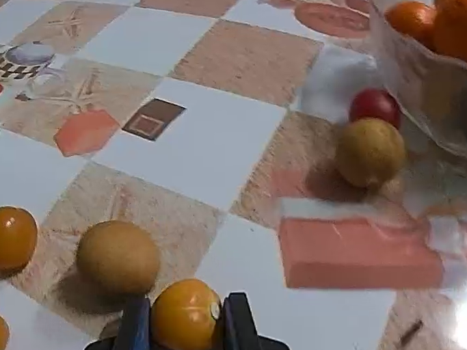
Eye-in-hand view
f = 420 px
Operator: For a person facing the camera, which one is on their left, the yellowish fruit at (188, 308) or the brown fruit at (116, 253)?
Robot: the yellowish fruit
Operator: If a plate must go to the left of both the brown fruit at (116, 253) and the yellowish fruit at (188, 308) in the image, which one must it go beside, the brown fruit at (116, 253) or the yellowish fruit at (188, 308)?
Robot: the brown fruit
